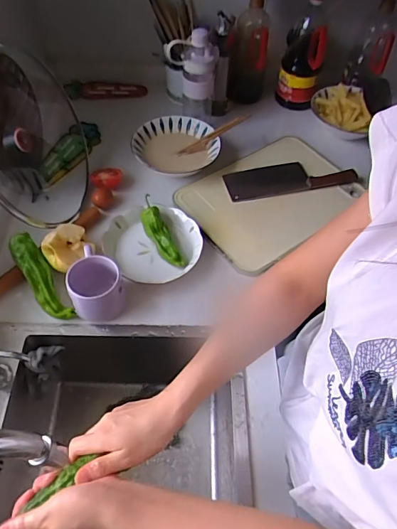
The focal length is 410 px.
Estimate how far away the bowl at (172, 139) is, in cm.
98.1
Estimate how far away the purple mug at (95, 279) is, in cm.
73.1
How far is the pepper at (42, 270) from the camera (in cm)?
75.2
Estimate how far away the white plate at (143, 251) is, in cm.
82.8
